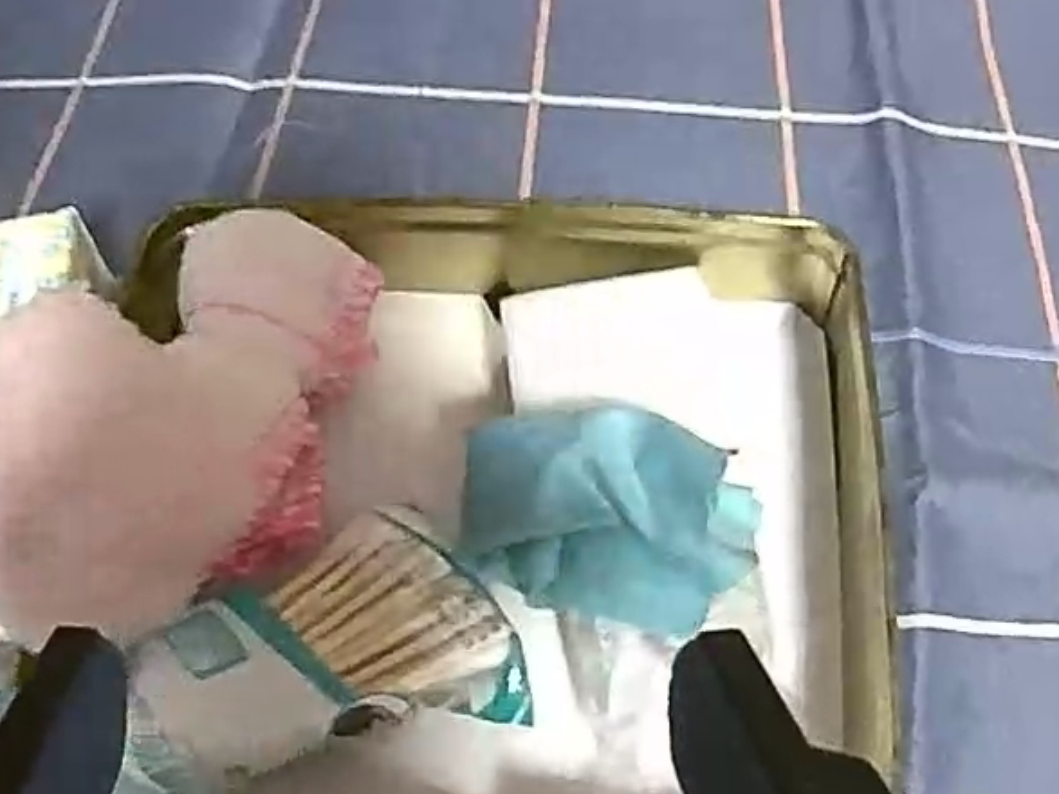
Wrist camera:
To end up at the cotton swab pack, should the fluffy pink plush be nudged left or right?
Right.
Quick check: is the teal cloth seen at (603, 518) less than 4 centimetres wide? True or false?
False.
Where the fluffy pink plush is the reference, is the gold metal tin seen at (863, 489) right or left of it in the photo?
Right.
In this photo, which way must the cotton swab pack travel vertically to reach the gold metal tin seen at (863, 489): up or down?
Up.
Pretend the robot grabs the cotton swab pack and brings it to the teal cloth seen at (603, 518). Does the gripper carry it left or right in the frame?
Right.
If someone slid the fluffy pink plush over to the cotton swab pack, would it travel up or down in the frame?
Down.
